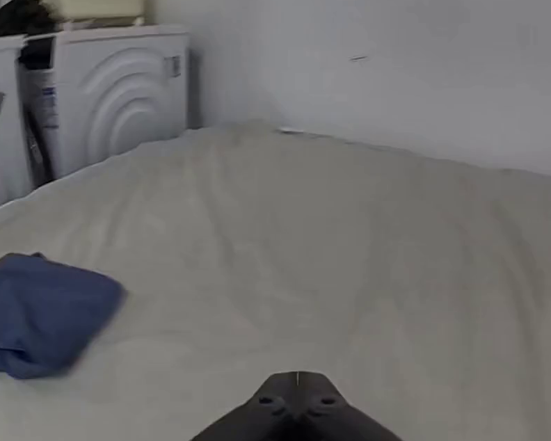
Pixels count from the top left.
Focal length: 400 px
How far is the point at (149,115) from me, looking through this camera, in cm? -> Roughly 121.8 centimeters
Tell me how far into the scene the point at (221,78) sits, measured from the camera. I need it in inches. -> Roughly 56.2 inches
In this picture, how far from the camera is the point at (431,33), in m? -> Roughly 1.018 meters
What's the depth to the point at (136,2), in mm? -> Roughly 1287 millimeters
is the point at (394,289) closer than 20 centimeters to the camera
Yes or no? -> No
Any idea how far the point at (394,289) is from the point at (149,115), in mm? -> Roughly 1015 millimeters
